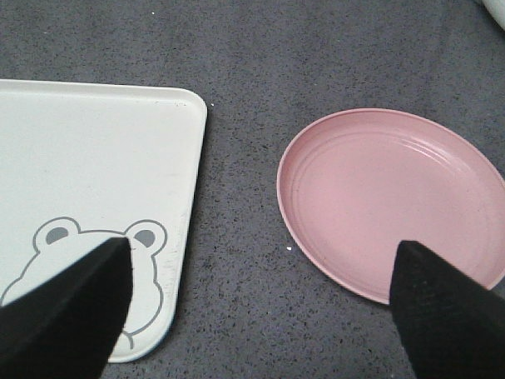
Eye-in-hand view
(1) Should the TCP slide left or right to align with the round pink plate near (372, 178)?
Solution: right
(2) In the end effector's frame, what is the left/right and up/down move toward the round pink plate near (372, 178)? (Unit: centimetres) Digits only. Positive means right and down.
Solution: (10.0, 7.7)
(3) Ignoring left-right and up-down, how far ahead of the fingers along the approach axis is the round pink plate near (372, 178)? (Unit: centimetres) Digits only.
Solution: 24.8
